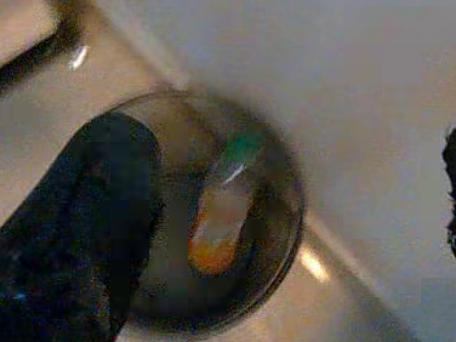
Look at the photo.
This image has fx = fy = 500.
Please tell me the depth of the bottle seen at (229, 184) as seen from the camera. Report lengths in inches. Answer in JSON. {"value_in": 23.1}
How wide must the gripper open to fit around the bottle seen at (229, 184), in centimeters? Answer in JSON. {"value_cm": 6.2}
